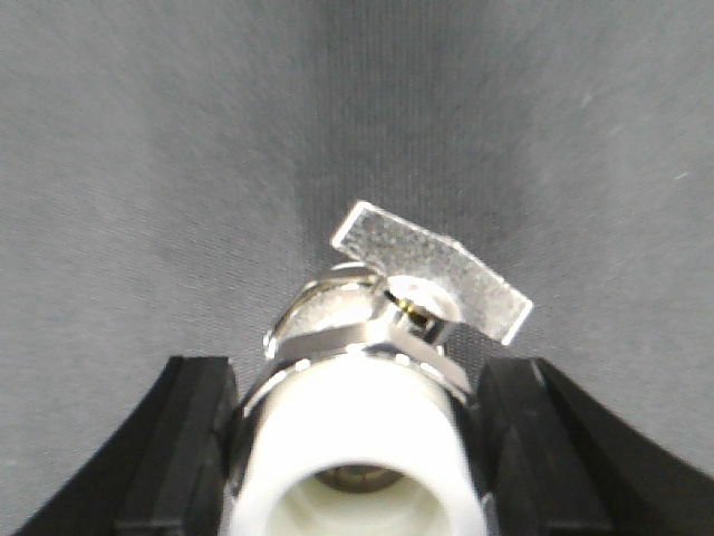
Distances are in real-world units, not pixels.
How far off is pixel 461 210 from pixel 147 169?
120 millimetres

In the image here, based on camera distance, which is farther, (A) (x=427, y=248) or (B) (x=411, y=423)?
(A) (x=427, y=248)

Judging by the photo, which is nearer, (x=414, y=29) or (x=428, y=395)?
(x=428, y=395)

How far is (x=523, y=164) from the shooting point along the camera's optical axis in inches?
8.04

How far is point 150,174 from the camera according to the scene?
212 mm

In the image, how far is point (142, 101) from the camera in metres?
0.210

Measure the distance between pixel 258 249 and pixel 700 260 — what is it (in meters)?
0.166

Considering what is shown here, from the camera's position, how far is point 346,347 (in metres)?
0.102

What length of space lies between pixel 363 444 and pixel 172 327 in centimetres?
15.2

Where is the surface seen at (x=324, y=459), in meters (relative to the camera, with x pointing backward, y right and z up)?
(-0.085, -0.005, -0.032)

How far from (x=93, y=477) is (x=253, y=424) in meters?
0.027

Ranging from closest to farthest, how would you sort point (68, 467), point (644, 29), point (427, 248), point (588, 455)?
point (588, 455) → point (427, 248) → point (644, 29) → point (68, 467)

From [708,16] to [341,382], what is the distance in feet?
0.653

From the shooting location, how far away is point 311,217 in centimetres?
21.1

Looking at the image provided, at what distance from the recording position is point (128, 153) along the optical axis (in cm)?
21.2

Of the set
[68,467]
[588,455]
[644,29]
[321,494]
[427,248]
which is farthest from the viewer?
[68,467]

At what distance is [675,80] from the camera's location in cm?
20.2

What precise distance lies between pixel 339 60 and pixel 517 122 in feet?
0.226

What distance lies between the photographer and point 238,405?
10.5 cm

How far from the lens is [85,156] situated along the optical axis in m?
0.214

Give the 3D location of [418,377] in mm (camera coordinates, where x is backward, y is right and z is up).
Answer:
(-98, 11, -23)

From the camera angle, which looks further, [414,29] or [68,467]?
[68,467]

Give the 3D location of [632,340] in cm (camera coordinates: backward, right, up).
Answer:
(-21.1, 10.5, -3.4)
